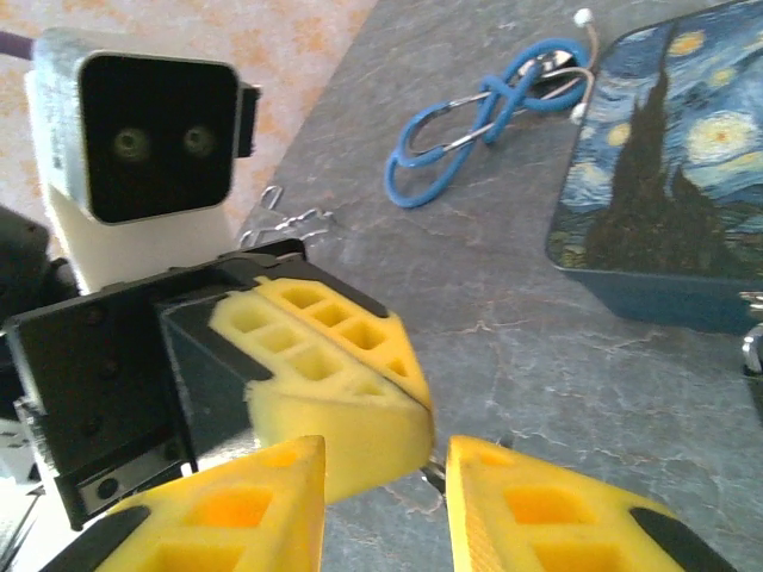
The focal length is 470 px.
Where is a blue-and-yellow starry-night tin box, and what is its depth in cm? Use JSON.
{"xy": [658, 223], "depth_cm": 18.3}
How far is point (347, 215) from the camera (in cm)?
47.8
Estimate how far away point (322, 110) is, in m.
0.622
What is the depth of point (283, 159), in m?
0.647
